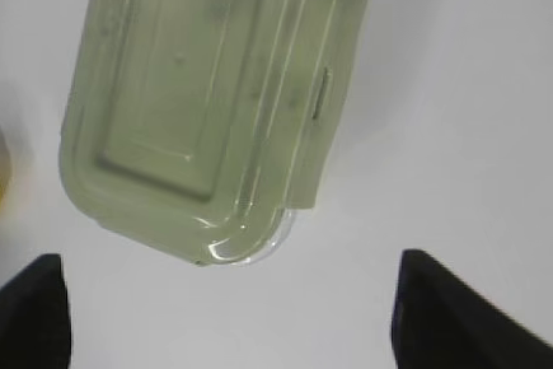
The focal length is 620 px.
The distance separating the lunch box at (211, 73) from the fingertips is 11 cm.
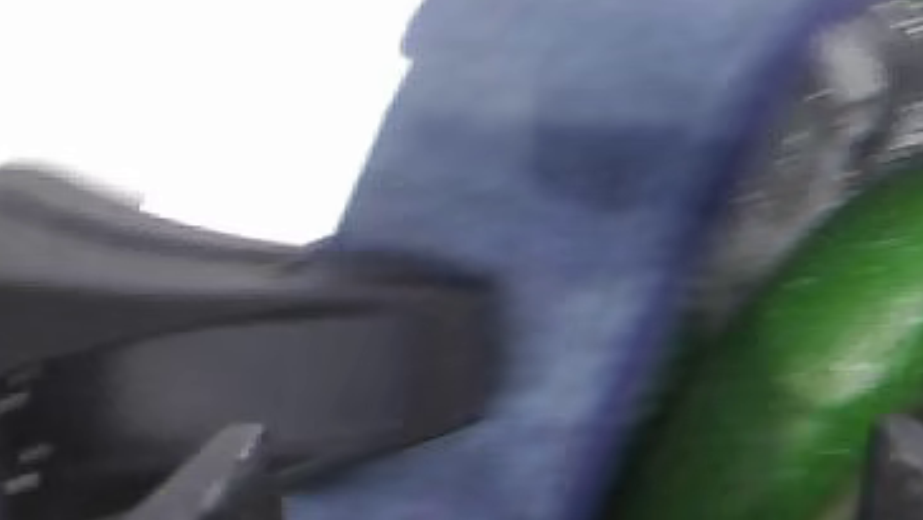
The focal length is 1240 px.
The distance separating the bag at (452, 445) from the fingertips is 5 cm.
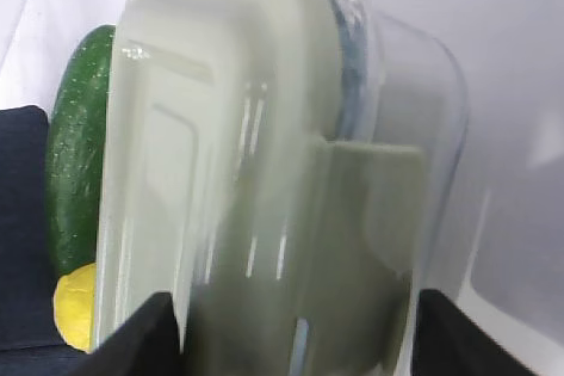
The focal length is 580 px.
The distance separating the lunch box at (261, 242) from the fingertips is 3 cm.
